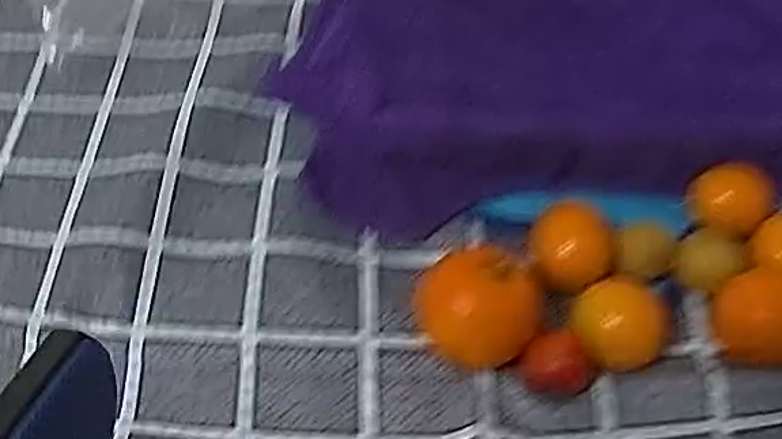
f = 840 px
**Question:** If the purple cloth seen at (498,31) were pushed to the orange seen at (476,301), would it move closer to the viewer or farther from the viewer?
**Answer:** closer

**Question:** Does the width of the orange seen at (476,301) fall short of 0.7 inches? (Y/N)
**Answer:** N

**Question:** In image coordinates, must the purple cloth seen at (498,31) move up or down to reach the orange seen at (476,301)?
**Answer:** down

